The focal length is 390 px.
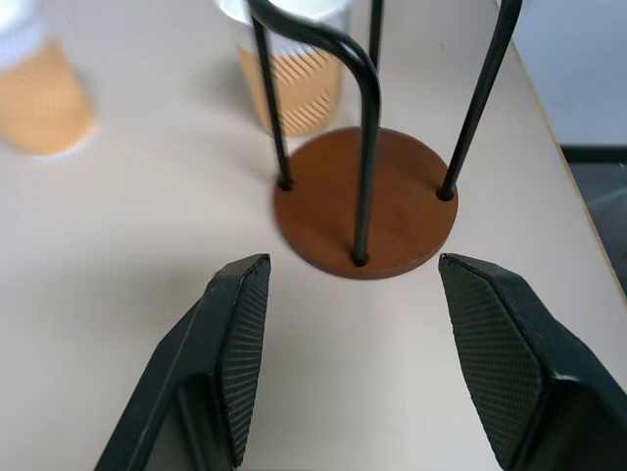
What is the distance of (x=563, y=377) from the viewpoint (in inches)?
2.30

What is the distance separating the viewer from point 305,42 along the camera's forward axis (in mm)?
111

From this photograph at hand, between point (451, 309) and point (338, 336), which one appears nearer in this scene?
point (451, 309)

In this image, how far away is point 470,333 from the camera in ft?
0.28

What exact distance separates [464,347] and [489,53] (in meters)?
0.11

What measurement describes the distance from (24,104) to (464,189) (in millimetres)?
266

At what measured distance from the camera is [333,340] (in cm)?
18.3

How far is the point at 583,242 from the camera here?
0.21 meters

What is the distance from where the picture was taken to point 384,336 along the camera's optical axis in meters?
0.18

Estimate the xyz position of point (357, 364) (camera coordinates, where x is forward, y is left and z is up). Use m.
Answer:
(0.175, -0.020, -0.058)

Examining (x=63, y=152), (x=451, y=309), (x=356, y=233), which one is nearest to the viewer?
(x=451, y=309)

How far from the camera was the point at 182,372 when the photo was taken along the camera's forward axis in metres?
0.06

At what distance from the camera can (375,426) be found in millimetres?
160

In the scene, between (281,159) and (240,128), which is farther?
(240,128)

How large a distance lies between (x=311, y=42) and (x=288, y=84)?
0.11 meters

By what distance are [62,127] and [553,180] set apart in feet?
1.03

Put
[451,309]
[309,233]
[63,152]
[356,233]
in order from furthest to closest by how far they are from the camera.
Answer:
[63,152] → [309,233] → [356,233] → [451,309]

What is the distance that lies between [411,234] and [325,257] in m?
0.05

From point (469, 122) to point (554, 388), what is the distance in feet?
0.45

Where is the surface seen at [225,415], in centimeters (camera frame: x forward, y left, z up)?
(6.4, 1.5, -3.0)

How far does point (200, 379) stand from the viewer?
0.197ft

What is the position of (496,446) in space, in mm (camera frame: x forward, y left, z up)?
(74, -36, -41)

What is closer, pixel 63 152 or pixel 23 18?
pixel 23 18
